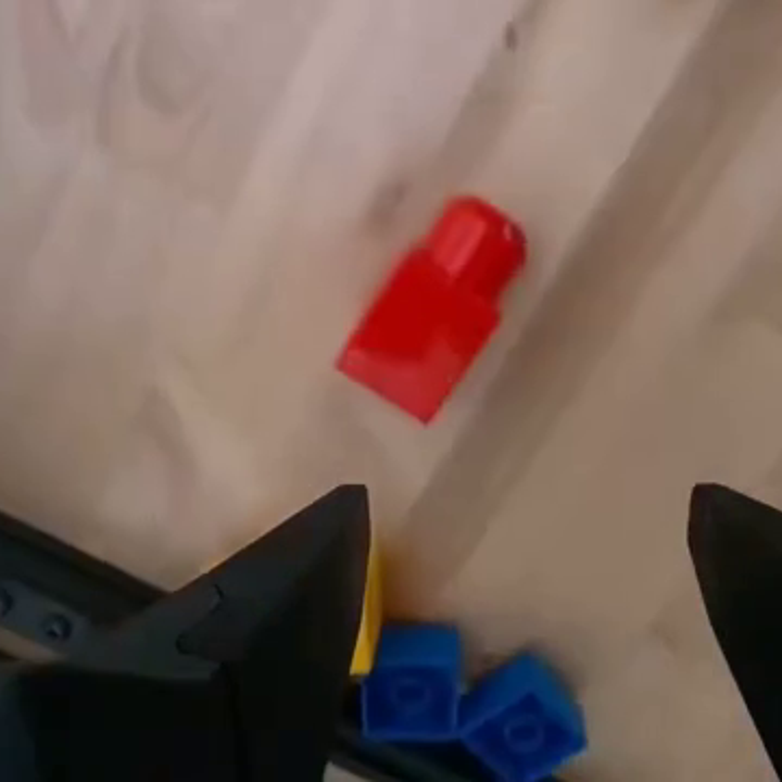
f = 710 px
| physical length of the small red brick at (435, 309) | 6.0 centimetres |
